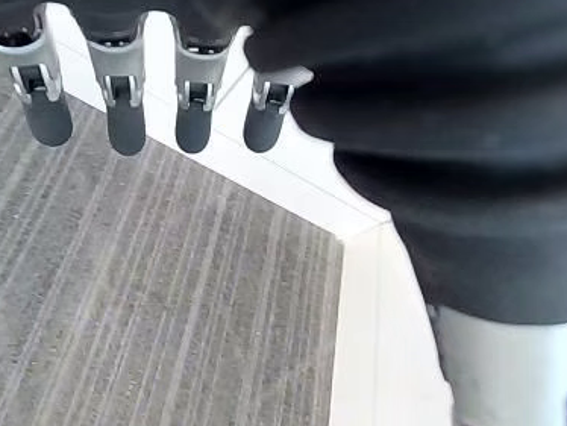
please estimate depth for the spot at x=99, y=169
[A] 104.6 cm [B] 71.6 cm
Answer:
B
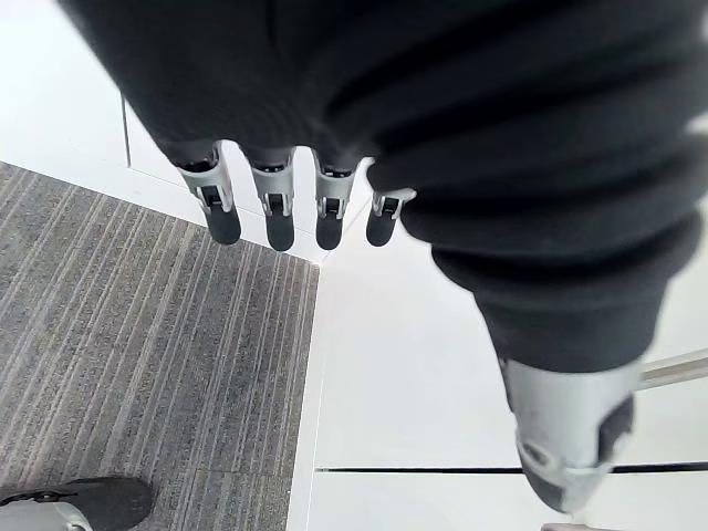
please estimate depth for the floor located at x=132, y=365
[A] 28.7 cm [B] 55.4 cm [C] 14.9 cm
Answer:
B
